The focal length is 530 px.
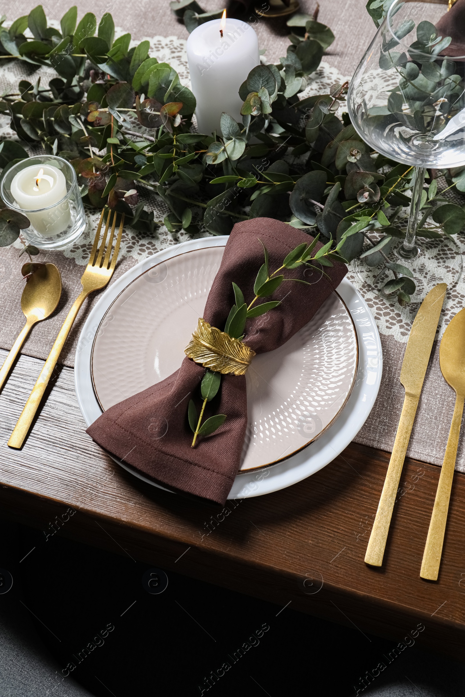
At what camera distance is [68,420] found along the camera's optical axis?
54 cm

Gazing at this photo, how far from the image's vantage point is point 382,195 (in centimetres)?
60

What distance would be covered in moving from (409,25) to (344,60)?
0.35 meters

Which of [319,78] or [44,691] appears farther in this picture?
[319,78]

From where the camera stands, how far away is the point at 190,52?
2.14 ft

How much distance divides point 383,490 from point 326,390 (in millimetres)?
106

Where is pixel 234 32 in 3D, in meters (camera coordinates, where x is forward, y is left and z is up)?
(0.65, 0.00, 0.39)

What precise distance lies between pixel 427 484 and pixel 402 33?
413 millimetres

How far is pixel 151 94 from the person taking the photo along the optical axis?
67 centimetres

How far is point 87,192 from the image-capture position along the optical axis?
2.17ft

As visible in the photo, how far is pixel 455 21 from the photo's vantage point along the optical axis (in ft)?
1.88

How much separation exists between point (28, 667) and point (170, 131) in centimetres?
63

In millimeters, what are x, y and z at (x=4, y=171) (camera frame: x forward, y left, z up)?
(664, 288, 223)

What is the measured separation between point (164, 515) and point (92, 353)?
17 centimetres

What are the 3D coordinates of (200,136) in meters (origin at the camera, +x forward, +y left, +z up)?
(0.64, 0.04, 0.26)

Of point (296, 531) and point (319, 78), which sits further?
point (319, 78)

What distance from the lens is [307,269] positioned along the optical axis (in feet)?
1.75

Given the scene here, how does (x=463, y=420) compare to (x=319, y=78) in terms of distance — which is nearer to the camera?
(x=463, y=420)

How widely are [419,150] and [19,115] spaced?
1.83ft

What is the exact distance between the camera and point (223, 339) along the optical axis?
0.49 m

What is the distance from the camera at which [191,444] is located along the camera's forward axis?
0.47m
